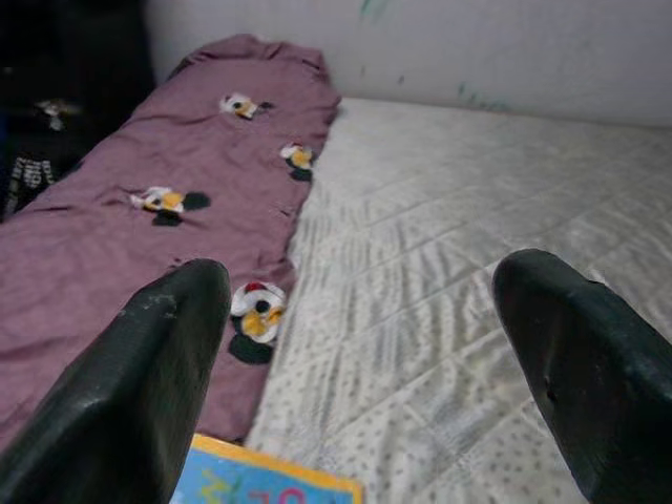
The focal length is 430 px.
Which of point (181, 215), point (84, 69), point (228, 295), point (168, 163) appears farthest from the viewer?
point (84, 69)

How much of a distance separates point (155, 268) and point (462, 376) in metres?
0.437

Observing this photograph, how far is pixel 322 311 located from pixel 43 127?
0.972m

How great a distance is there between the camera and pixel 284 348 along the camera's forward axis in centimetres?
53.6

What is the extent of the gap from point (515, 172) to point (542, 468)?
690 millimetres

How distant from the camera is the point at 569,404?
2.89 inches

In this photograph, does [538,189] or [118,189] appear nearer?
[118,189]

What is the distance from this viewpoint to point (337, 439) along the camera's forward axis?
0.443m

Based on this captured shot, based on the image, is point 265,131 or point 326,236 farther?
point 265,131

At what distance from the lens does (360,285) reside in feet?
2.074

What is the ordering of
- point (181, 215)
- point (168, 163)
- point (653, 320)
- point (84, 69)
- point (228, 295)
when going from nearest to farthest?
point (228, 295) < point (653, 320) < point (181, 215) < point (168, 163) < point (84, 69)

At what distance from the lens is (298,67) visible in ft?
3.859

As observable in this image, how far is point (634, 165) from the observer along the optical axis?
1035mm

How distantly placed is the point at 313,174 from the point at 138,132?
1.329 feet

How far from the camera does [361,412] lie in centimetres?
46.9

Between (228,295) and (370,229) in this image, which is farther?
(370,229)

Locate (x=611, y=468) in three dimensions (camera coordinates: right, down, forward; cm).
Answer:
(4.1, 3.2, 6.4)

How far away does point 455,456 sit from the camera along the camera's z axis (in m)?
0.434

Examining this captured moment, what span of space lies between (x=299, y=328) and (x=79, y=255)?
35.0 cm

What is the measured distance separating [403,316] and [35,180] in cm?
101.8

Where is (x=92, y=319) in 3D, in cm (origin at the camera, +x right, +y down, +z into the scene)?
(-30.0, 8.1, 51.8)

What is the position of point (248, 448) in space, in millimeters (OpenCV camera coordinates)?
(-91, 197, 430)

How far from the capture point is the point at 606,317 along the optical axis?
0.066m
